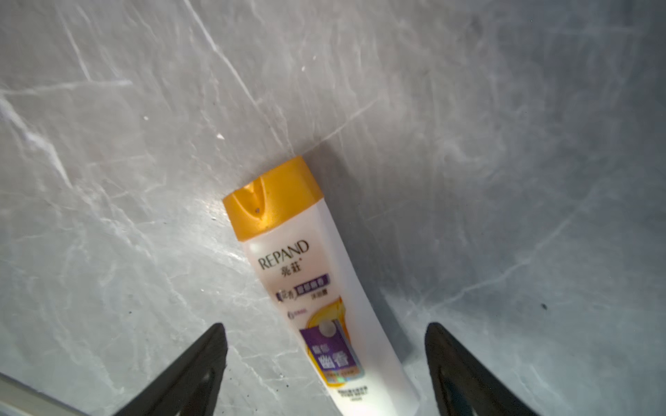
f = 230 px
How far does the spot at (536,97) lie from the point of view of this shot in cm? Reply in plain English.
Estimated at 9.3 cm.
Along the viewing direction, how far away is the bench near (108,144) in cm? Reply in plain English.
Depth: 11.4 cm.
What's the distance from my viewpoint to the gold-capped bottle near (316,288) in cm? Reply in plain English.
Depth: 9.3 cm.
What's the distance between the bench near (108,144) and the gold-capped bottle near (316,288) in cm? Reply in plain English.
12.1 cm
How far is the spot at (517,233) from where the picture was taken in cm? Reply in plain English.
Looks like 10.5 cm.
For the log: distance between the spot at (424,295) and the spot at (175,193) in cm? Reply in plain English.
Just about 13.3 cm.
